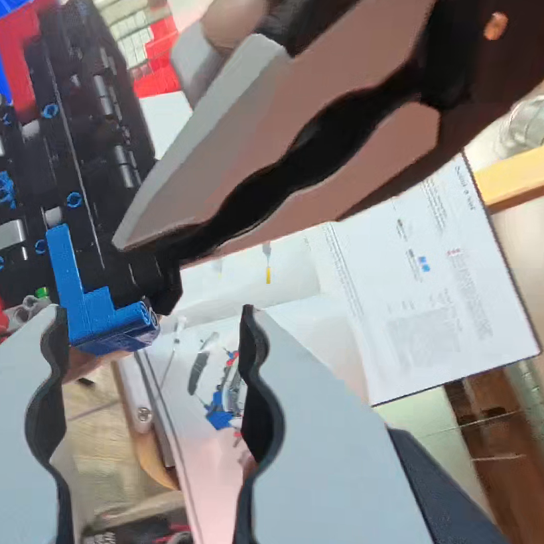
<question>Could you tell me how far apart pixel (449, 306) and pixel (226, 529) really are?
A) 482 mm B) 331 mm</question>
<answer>B</answer>
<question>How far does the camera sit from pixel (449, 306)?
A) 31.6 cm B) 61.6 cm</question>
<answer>B</answer>
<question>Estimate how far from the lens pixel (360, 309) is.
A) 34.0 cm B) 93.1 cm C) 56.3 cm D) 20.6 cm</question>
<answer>C</answer>
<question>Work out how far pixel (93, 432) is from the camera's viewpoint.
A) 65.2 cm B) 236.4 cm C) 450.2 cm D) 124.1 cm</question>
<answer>B</answer>
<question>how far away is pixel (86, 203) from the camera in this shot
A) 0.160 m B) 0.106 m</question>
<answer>A</answer>
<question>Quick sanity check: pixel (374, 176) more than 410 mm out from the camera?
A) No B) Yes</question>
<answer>A</answer>
